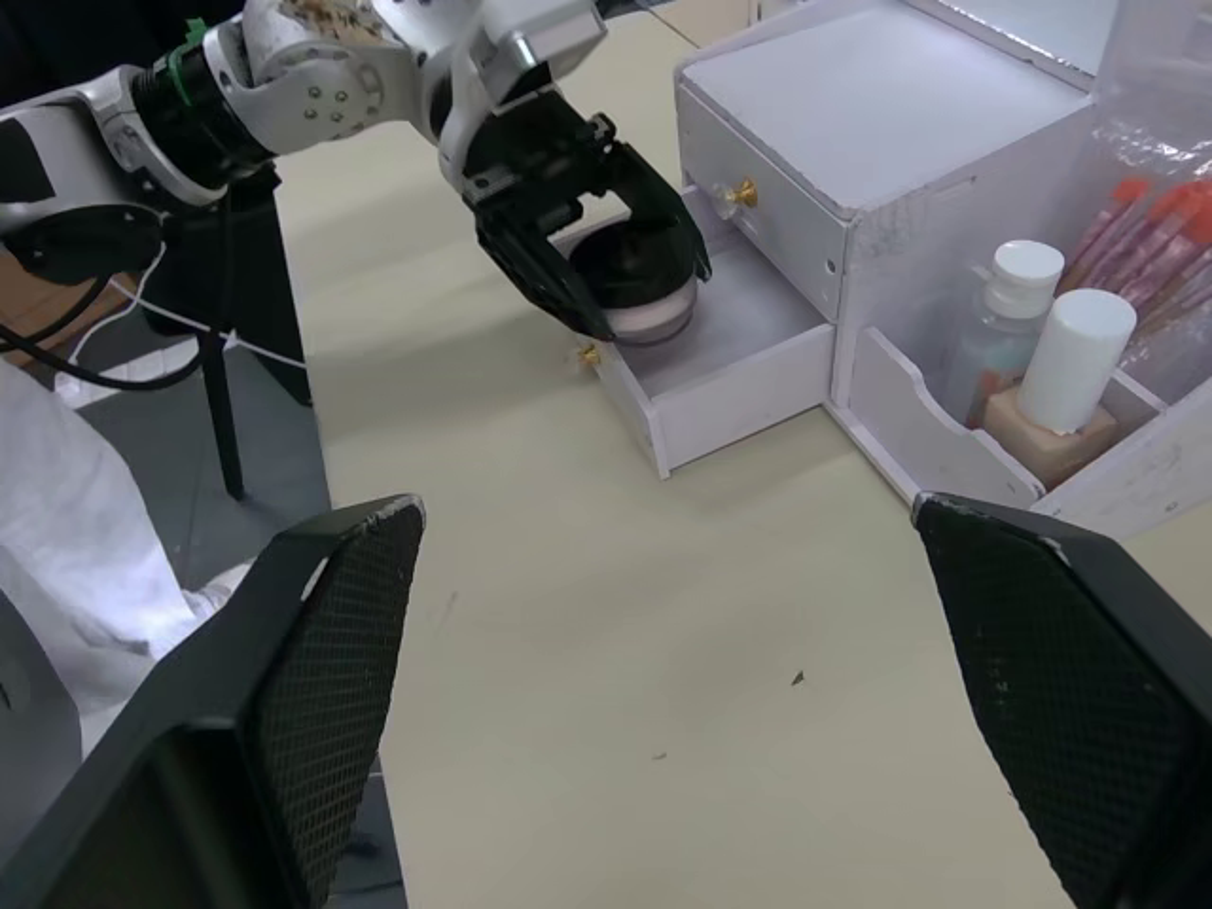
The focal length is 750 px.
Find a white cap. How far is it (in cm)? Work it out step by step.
Pixel: (1091, 322)
Endpoints: (1042, 427), (1106, 292)
Apparent size = sqrt((1106 - 1042)^2 + (427 - 292)^2) = 149 px
Physical size ≈ 4.8 cm
Distance from the camera = focal length * physical size / apparent size = 750 * 4.8 / 149 = 24.2 cm
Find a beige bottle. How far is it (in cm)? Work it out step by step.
Pixel: (1050, 421)
Endpoints: (1022, 464), (1130, 306)
Apparent size = sqrt((1130 - 1022)^2 + (464 - 306)^2) = 191 px
Physical size ≈ 6.3 cm
Distance from the camera = focal length * physical size / apparent size = 750 * 6.3 / 191 = 24.7 cm
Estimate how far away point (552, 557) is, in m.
0.333
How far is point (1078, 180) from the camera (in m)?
0.298
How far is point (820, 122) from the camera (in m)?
0.317
